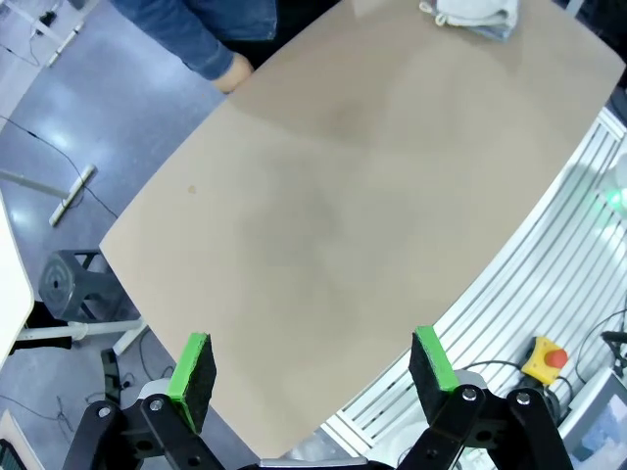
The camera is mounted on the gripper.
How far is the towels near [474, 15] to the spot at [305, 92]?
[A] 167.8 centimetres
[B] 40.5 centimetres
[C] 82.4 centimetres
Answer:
B
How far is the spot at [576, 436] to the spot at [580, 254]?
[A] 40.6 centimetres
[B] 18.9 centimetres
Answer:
A
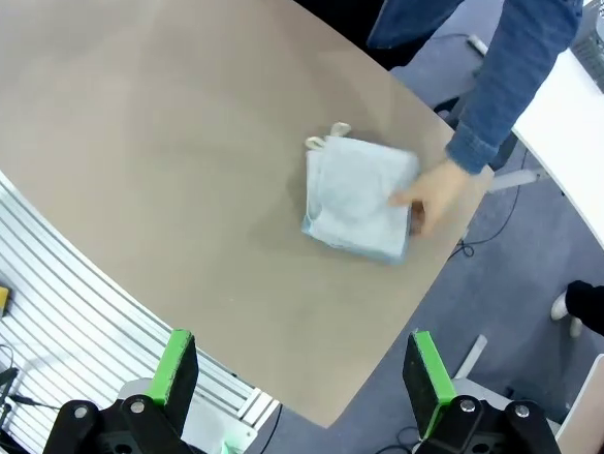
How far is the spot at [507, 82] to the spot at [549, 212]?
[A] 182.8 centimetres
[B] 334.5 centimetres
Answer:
A
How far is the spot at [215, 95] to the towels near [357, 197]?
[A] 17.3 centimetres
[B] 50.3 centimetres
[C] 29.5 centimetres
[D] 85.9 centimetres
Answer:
C
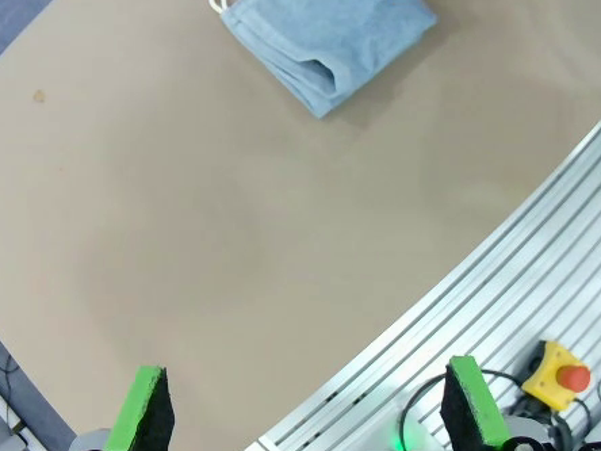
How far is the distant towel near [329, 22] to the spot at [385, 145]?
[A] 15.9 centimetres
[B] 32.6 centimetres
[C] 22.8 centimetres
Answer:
A
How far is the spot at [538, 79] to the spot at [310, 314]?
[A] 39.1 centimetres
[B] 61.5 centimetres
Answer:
A
